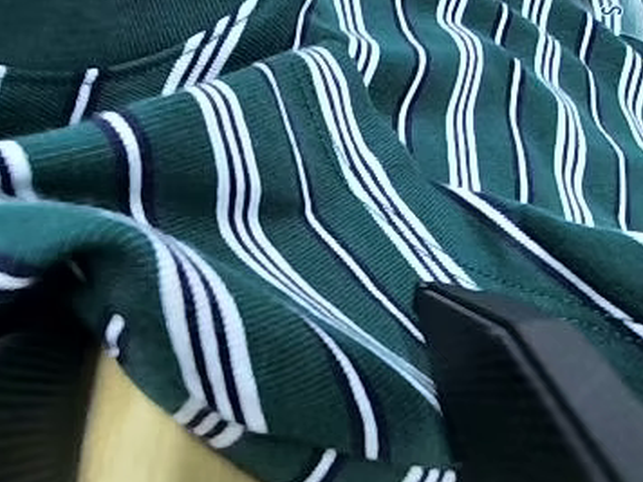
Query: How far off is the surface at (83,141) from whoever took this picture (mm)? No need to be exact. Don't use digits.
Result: Eighty-four millimetres
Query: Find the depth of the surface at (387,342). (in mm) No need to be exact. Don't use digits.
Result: One hundred five millimetres
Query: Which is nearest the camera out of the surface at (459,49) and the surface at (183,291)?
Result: The surface at (183,291)
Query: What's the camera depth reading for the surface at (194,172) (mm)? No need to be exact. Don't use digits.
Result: Ninety-six millimetres
